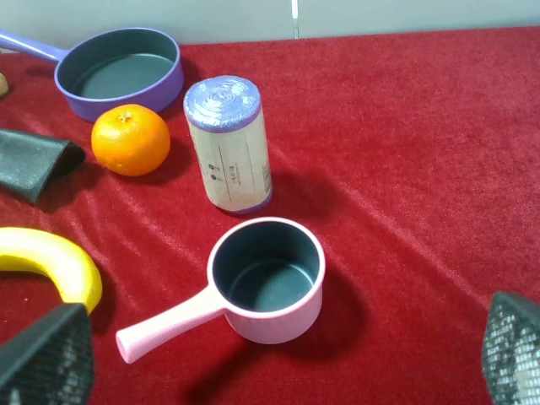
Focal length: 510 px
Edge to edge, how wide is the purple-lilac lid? roughly 6.0cm
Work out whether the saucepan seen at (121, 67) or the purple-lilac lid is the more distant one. The saucepan is deeper.
